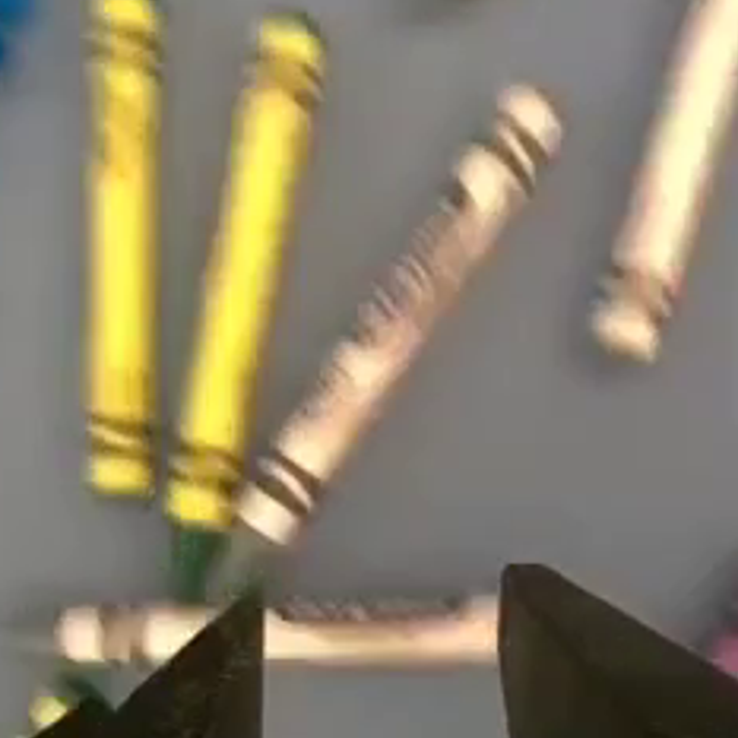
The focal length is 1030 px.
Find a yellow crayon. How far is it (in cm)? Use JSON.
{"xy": [280, 93], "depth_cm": 15.6}
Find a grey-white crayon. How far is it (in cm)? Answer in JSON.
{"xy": [498, 166], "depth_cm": 15.4}
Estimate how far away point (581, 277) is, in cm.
15.9
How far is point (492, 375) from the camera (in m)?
0.159
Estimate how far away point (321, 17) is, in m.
0.164
